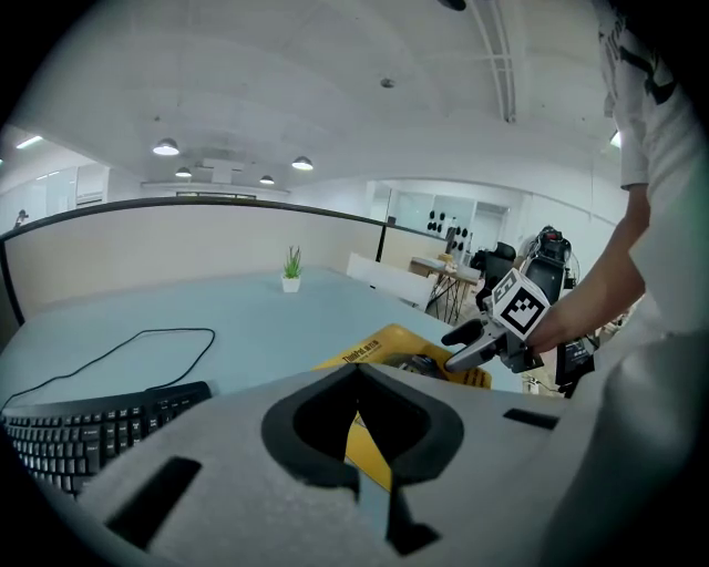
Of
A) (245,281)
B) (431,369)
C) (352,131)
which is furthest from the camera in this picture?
(352,131)

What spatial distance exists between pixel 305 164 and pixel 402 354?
184.99 inches

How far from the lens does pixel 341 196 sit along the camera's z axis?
4.795 meters

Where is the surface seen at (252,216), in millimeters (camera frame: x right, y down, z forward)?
(-365, -230, 516)

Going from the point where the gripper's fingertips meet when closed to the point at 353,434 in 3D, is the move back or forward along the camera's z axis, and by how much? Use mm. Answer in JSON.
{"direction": "forward", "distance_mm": 44}

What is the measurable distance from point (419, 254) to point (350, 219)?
1.069 metres

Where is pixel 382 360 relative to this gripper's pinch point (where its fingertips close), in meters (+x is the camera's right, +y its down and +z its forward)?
(0.042, 0.089, 0.169)

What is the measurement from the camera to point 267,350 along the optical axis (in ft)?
0.834

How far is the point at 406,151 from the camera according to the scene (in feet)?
9.750

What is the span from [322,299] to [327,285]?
120mm

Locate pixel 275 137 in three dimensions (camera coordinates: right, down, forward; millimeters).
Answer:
(-2313, -4188, 3687)

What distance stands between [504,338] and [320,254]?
0.750 m

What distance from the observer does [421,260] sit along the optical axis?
5.039ft

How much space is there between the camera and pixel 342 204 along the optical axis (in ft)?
15.860

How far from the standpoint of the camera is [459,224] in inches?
165.75

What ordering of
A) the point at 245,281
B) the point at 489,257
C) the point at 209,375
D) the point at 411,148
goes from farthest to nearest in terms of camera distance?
1. the point at 411,148
2. the point at 489,257
3. the point at 245,281
4. the point at 209,375

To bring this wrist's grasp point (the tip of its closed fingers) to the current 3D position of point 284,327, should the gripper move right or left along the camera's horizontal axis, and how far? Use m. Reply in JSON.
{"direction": "left", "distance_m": 0.154}

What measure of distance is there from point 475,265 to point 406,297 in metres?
5.812

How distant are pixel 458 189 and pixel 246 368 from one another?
532.5 cm

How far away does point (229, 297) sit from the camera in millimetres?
381

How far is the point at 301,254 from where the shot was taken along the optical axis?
2.362 ft

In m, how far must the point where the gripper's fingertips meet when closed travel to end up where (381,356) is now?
0.205

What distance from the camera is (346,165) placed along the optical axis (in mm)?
4042

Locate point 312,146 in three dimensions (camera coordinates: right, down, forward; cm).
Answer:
(-129.5, -418.8, 427.3)

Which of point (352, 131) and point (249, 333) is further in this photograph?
point (352, 131)

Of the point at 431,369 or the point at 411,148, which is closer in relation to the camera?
the point at 431,369

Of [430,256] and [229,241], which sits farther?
[430,256]
